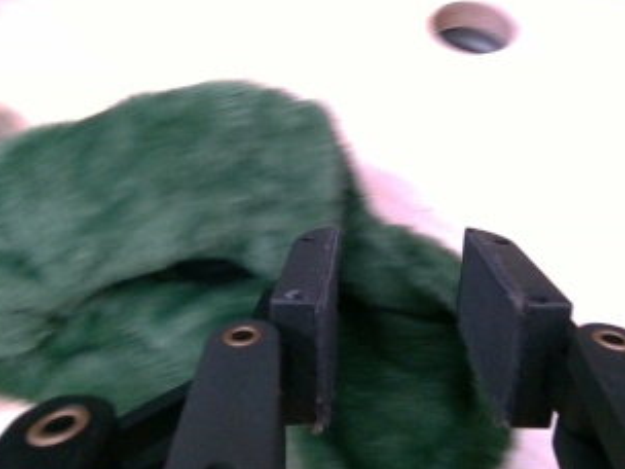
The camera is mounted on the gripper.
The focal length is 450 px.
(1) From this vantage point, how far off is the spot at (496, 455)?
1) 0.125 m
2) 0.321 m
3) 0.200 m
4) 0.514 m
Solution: 1
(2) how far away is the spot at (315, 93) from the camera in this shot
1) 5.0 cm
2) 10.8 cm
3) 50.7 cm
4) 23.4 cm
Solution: 4
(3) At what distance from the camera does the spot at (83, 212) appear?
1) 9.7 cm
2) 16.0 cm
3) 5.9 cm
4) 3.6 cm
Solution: 2
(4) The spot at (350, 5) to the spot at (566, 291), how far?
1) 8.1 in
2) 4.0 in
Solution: 1
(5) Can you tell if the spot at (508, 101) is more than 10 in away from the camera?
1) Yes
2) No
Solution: 2
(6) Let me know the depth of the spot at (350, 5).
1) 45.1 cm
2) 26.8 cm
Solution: 2
